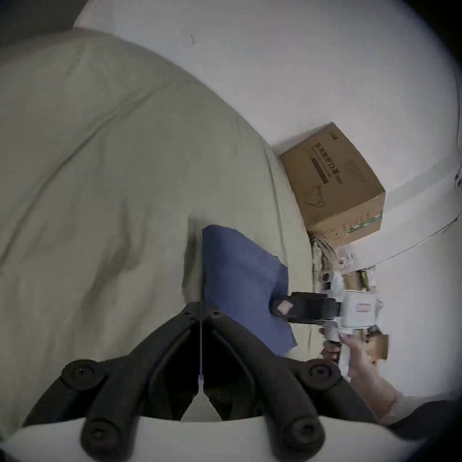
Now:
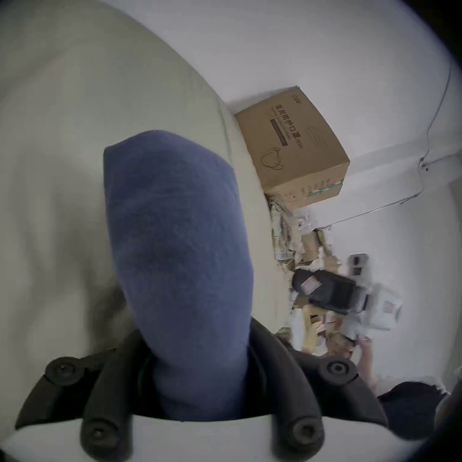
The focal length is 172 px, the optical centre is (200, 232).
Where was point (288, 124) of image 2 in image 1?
[327, 162]
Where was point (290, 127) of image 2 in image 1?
[329, 165]
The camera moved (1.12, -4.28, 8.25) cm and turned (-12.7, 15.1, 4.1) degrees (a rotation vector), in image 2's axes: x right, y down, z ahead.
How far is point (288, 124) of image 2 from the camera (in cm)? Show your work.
In image 1: (327, 162)
Lens distortion: too large to triangulate
Depth by eye: about 84.9 cm
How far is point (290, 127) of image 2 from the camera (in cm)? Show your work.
In image 1: (329, 165)
Lens distortion: too large to triangulate
Depth by eye: about 84.4 cm
